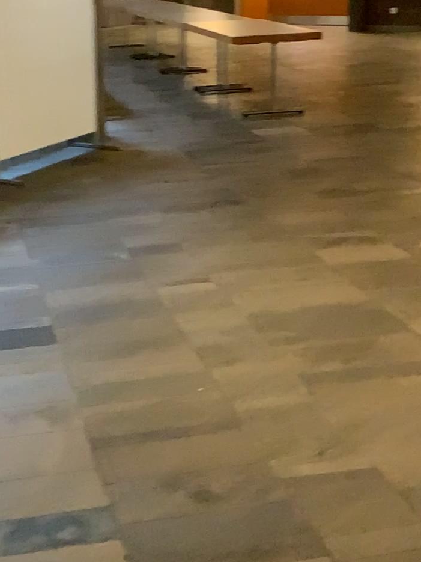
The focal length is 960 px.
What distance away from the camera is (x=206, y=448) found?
3.14 metres

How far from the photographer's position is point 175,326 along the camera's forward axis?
4030 mm

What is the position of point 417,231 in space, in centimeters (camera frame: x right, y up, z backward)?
(104, 26, -497)

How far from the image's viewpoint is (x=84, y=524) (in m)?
2.72

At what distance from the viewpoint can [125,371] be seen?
3.62 m

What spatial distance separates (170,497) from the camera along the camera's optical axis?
9.41 ft

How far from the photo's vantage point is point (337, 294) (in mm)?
4326

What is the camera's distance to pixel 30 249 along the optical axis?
15.8 feet

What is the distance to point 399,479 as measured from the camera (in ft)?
9.81

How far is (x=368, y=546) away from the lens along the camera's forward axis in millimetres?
2664

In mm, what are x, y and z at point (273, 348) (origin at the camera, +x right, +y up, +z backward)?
(244, -259, -3842)
